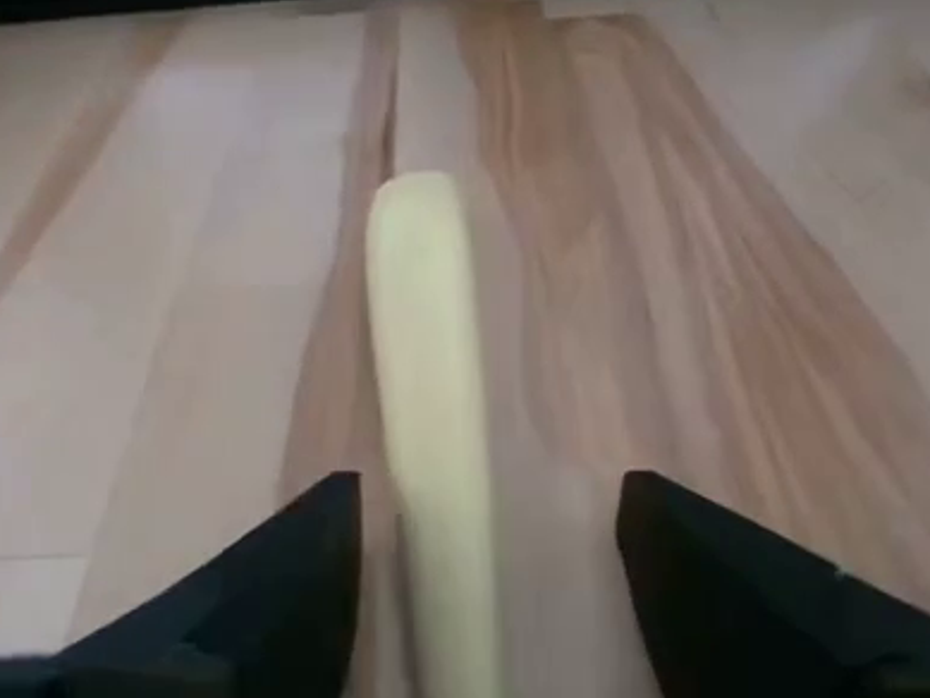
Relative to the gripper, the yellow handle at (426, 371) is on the left.
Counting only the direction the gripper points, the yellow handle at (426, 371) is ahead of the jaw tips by 0.7 centimeters.
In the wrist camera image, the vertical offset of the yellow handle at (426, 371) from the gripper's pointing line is 1.8 centimeters up.
